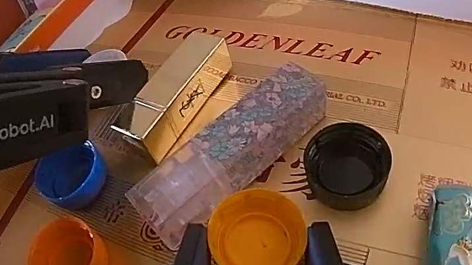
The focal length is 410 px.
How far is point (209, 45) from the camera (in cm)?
17.3
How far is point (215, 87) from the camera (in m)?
0.18
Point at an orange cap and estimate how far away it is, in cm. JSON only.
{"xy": [65, 260], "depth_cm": 13.6}
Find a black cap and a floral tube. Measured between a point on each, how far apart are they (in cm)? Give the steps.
Black cap: pixel (350, 157), depth ≈ 14.0 cm
Floral tube: pixel (244, 131), depth ≈ 13.9 cm
Gap in the image plane ≈ 3.8 cm
Depth gap = 14.0 - 13.9 = 0.1 cm
Straight-line distance = sqrt(gap in the image plane^2 + depth gap^2) = sqrt(3.8^2 + 0.1^2) = 3.8 cm
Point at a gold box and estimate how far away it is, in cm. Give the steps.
Pixel: (188, 91)
Edge pixels: (154, 74), (200, 109)
Size in the image = sqrt((200 - 154)^2 + (109 - 74)^2) = 58 px
Real size ≈ 2.5 cm
Depth = focal length * real size / size in the image = 410 * 2.5 / 58 = 17.7 cm
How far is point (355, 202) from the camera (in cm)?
13.2
